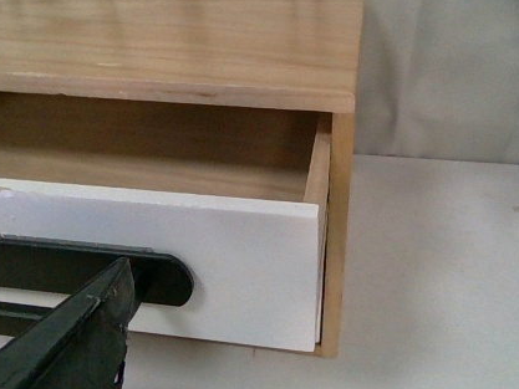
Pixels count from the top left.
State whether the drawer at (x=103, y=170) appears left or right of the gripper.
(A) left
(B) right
(A) left
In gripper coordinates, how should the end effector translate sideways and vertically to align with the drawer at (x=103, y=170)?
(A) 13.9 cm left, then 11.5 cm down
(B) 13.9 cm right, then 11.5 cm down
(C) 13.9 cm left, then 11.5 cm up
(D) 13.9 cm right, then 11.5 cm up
(A) 13.9 cm left, then 11.5 cm down
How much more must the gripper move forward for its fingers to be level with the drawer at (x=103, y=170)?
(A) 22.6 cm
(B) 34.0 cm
(A) 22.6 cm
